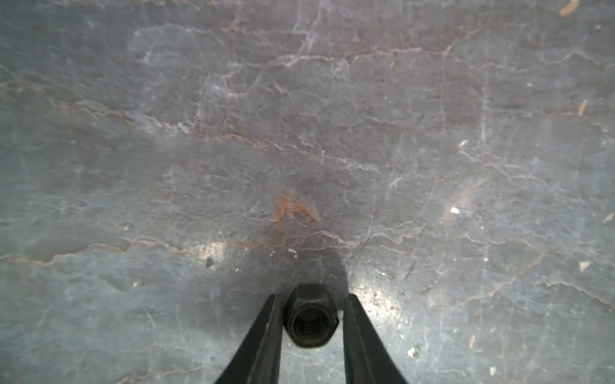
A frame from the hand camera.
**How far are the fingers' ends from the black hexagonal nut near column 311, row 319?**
It measures 0.4 cm.

